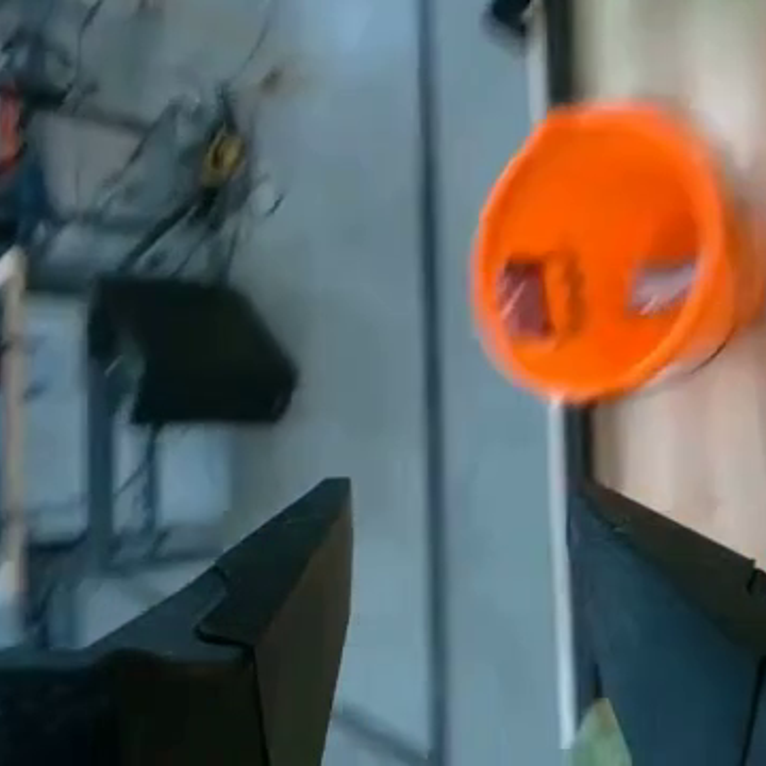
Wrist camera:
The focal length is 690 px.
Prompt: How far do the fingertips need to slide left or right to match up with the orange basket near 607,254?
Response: About 137 millimetres to the right, I think.

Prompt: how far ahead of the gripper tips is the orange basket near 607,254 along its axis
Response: 402 millimetres more.

